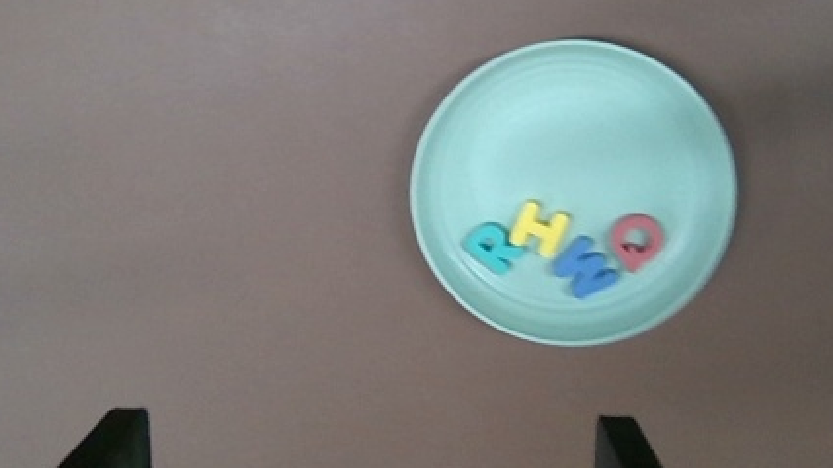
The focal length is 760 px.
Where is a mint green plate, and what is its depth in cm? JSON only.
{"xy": [586, 129], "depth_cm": 48.7}
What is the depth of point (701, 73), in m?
0.473
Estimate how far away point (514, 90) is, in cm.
48.6
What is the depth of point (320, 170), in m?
0.523
